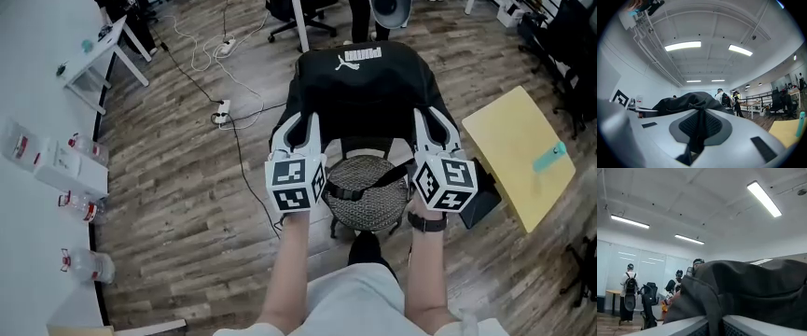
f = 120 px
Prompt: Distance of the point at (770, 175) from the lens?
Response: 222 centimetres

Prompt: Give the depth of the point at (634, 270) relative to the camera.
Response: 426 centimetres

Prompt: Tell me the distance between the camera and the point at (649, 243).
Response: 478 centimetres

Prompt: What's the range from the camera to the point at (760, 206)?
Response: 336 centimetres

